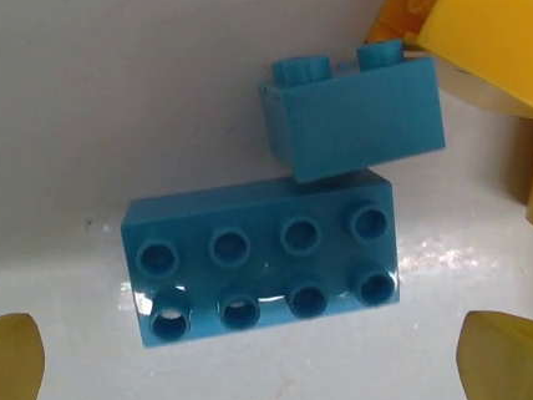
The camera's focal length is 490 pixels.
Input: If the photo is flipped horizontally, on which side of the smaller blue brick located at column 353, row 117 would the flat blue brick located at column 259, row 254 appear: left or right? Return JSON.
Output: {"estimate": "right"}
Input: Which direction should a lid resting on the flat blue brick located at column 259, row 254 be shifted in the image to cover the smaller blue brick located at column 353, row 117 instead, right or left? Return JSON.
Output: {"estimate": "right"}
